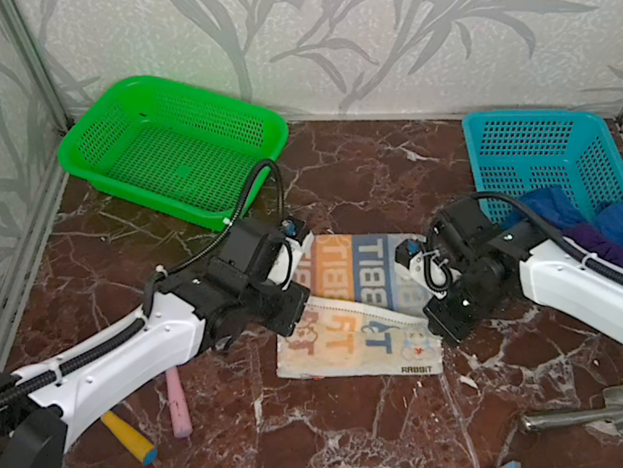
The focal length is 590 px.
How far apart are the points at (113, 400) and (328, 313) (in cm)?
42.4
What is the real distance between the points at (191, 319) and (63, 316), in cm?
48.2
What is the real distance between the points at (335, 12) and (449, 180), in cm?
38.5
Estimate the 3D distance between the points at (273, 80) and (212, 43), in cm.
14.4
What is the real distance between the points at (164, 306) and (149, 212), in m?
0.524
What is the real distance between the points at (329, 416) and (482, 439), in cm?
21.8
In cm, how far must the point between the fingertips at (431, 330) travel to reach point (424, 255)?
14.0
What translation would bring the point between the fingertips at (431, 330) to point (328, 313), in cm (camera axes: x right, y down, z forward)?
-15.2, -2.0, 2.0
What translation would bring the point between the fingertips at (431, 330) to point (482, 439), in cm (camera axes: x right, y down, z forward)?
6.5, 14.4, -3.6
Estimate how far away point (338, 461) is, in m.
0.820
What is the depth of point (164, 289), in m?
0.613
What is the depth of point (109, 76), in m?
1.202
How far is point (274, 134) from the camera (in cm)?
110.4
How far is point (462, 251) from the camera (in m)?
0.712
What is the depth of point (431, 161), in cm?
117.7
